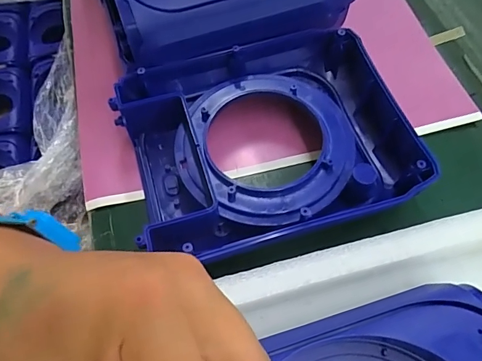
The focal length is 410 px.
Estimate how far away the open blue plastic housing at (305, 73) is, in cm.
34.8
